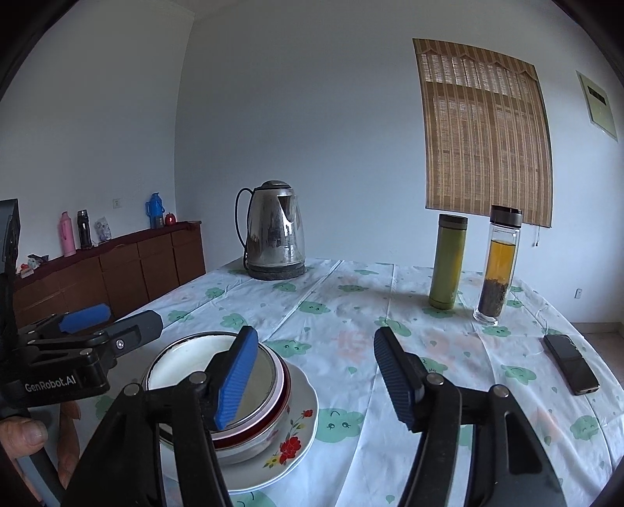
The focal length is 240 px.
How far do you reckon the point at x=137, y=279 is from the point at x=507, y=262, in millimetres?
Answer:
Just about 2241 millimetres.
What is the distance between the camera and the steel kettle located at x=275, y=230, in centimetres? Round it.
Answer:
59 centimetres.
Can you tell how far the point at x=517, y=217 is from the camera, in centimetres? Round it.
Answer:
29 centimetres or so.
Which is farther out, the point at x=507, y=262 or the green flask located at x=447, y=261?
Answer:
The green flask located at x=447, y=261 is the farther one.
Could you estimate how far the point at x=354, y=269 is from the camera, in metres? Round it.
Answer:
I'd estimate 0.66 metres.
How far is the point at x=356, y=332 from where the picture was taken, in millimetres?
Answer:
Around 366 millimetres.
